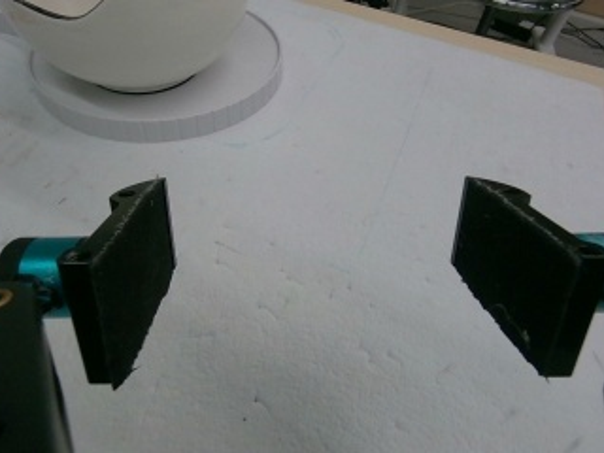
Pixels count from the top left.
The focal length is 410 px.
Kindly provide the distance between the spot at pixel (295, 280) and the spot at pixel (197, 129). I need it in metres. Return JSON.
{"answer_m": 0.112}
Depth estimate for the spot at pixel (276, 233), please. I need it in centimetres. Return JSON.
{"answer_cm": 20.0}
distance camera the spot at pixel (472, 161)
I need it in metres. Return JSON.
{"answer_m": 0.250}
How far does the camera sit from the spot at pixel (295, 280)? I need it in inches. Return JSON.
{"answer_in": 7.3}
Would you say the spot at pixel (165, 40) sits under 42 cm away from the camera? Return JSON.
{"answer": true}
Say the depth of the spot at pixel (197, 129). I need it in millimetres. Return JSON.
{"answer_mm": 237}
